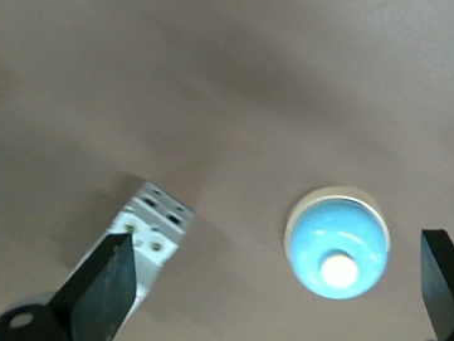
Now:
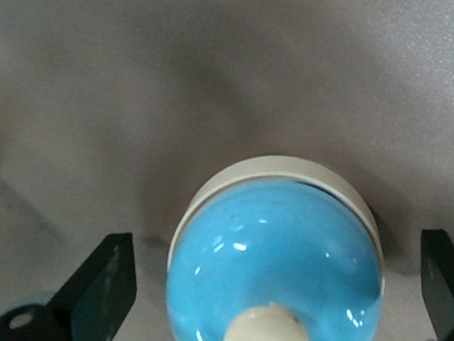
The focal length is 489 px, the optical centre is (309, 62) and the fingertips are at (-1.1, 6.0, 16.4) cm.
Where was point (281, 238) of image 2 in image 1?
[339, 225]
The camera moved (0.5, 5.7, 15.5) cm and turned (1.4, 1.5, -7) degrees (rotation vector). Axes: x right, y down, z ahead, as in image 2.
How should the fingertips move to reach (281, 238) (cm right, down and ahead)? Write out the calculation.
Same point in image 1: (339, 225)
Lens distortion: small
Corrected for the turn = (339, 225) rotated by (-1.4, -1.5, 7) degrees = (305, 240)
Shift in x = 305 − 281 = 24 px
Pixels from centre = 305 − 309 = -4 px
Depth = (focal length × move right − pixels from centre × move ahead) / shift = (489 × 0.5 − (-4) × 15.5) / 24 = (244.5 − (-62)) / 24 = 306.5 / 24 = 12.8 cm
Right of the camera = (x − centre x) × depth / focal length = (281 − 309) × 12.8 / 489 = -0.7 cm
Down from the camera = (y − centre y) × depth / focal length = (238 − 62) × 12.8 / 489 = 4.6 cm
Offset = (right, down, depth) − fingertips = (-0.7, 4.6, 12.8) − (-1.1, 6.0, 16.4) = (0.4, -1.4, -3.6) cm
Would closing now pinch that exact spot? maybe
